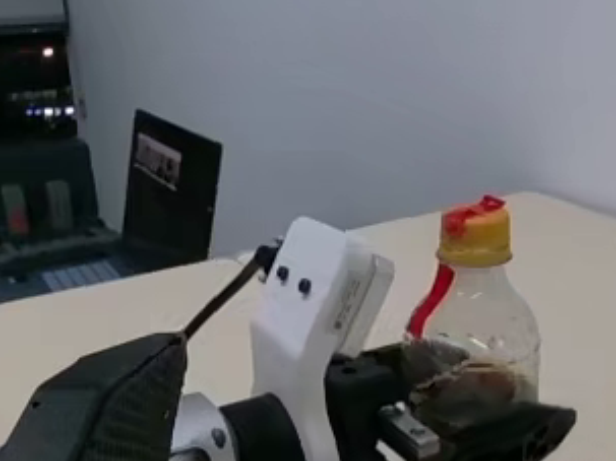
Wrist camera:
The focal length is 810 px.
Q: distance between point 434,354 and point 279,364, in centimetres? 7.0 centimetres
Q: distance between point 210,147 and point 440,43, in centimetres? 31.9 centimetres
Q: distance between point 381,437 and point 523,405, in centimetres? 6.7 centimetres
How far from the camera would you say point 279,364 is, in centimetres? 30.1 centimetres
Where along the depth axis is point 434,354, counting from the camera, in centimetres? 33.1 centimetres
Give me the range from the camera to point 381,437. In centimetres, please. 30.6 centimetres
